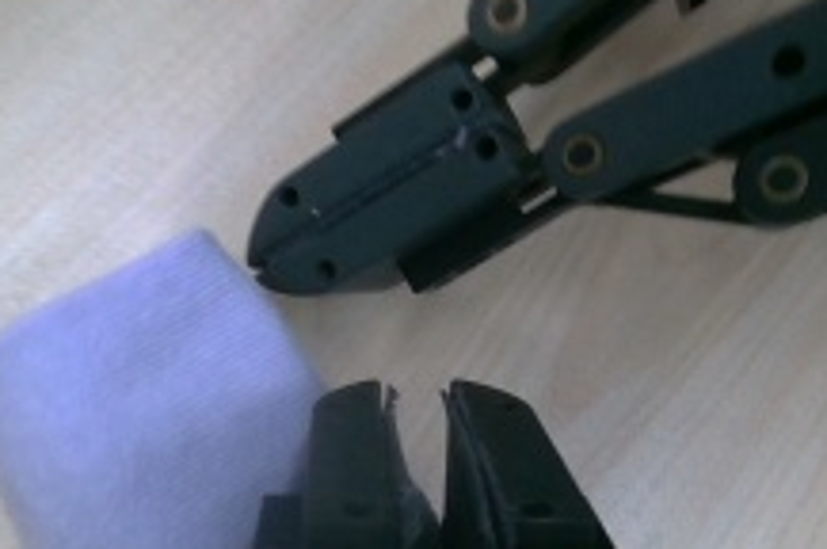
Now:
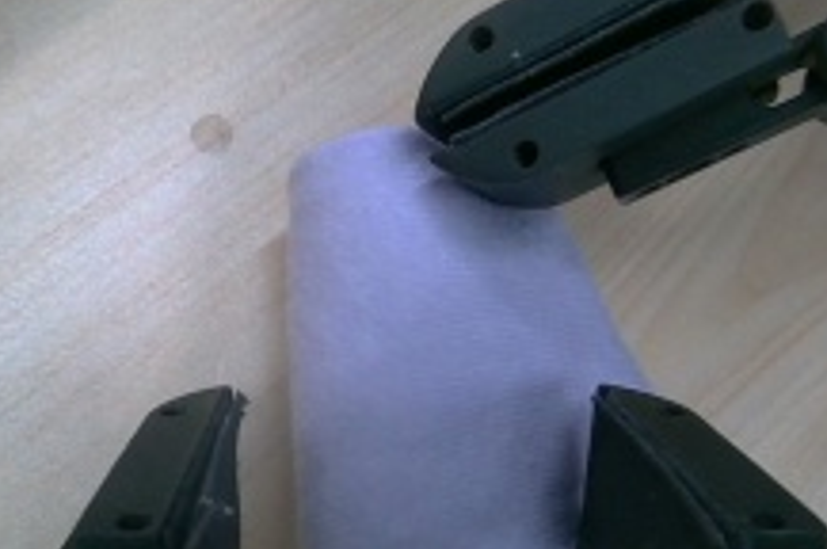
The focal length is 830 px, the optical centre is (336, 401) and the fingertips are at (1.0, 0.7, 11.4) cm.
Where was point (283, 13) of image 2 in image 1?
[10, 219]
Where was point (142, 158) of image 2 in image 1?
out of view
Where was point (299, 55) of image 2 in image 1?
[33, 260]
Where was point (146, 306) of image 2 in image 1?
out of view
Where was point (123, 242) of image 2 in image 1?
out of view
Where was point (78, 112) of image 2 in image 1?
out of view
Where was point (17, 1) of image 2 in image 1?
out of view
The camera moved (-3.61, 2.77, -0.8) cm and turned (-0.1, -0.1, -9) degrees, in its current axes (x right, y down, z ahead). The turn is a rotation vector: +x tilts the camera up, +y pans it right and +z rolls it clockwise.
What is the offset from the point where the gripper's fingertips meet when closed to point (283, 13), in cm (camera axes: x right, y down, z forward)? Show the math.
Match in image 1: (10, 219)
Lens distortion: small
Without the rotation = (10, 219) rotated by (0.1, 0.1, 9) degrees = (44, 169)
Shift in x = 44 − 283 = -239 px
Pixels from centre = 44 − 336 = -292 px
Depth = (focal length × move right − pixels from centre × move ahead) / shift = (830 × (-3.61) − (-292) × (-0.8)) / (-239) = (-2996.3 − 233.6) / (-239) = -3229.9 / (-239) = 13.5 cm
Right of the camera = (x − centre x) × depth / focal length = (283 − 336) × 13.5 / 830 = -0.9 cm
Down from the camera = (y − centre y) × depth / focal length = (13 − 401) × 13.5 / 830 = -6.3 cm
Offset = (right, down, depth) − fingertips = (-0.9, -6.3, 13.5) − (1.0, 0.7, 11.4) = (-1.9, -7.0, 2.1) cm
If I closed now, would that point be between the fingertips? no
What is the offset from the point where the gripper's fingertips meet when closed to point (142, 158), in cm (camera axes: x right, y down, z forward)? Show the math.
Match in image 1: out of view, so can't triangulate
Depth by eye ≈ 12.6 cm
Right of the camera = (x − centre x) × depth / focal length = (142 − 336) × 12.6 / 830 = -2.9 cm
Down from the camera = (y − centre y) × depth / focal length = (158 − 401) × 12.6 / 830 = -3.7 cm
Offset = (right, down, depth) − fingertips = (-2.9, -3.7, 12.6) − (1.0, 0.7, 11.4) = (-3.9, -4.4, 1.2) cm
If I closed now, would that point be between the fingertips? no
